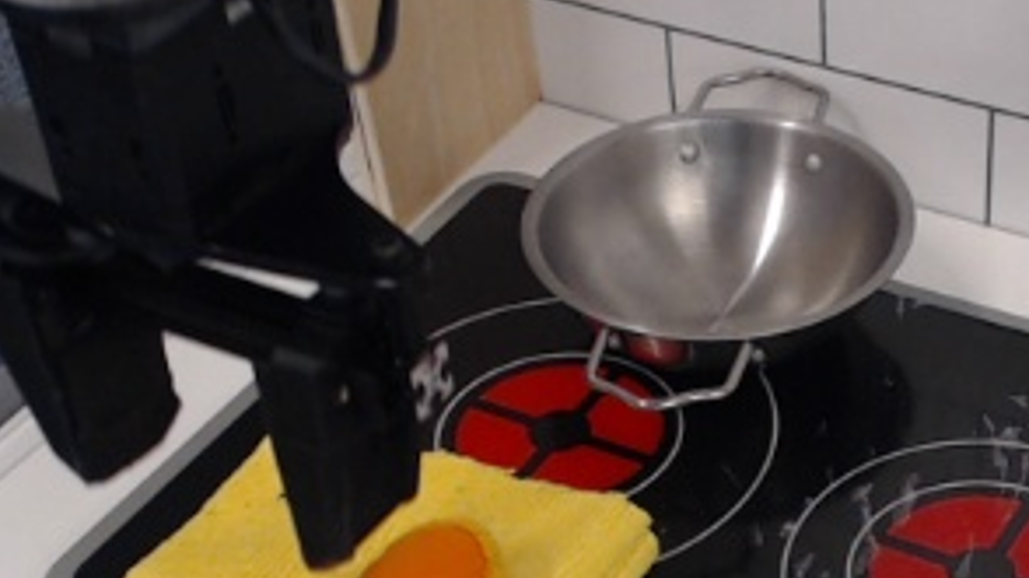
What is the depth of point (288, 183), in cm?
35.2
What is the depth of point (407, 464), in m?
0.383
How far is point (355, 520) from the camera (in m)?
0.368
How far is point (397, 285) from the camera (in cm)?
33.4
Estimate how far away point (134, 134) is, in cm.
33.0
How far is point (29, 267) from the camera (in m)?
0.368
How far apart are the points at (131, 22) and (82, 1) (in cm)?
0.9
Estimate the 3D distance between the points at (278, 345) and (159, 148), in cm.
3.5
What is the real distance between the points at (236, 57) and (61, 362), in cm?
7.5
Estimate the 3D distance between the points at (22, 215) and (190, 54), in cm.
6.0
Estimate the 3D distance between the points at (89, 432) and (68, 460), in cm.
0.7
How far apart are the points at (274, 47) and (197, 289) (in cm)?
4.4
